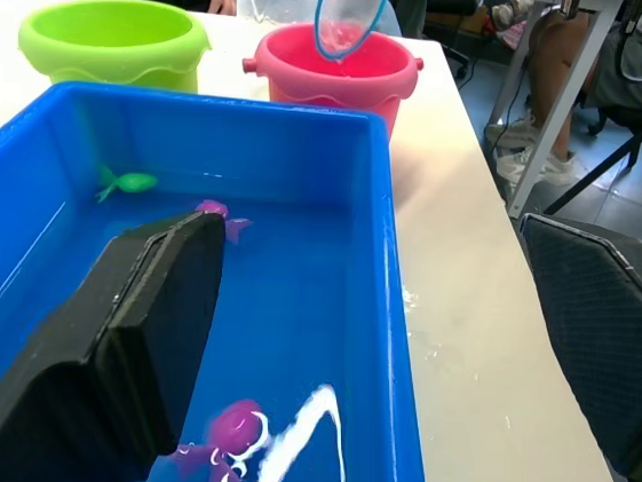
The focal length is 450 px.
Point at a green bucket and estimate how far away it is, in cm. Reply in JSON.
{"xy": [58, 45], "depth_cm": 26.2}
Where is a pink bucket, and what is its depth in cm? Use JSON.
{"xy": [295, 73], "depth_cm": 27.7}
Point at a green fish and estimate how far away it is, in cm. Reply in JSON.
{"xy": [133, 182], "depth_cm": 27.9}
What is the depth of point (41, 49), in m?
0.263
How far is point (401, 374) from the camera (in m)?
0.139
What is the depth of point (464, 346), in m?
0.238
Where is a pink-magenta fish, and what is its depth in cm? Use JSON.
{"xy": [234, 224], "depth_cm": 27.0}
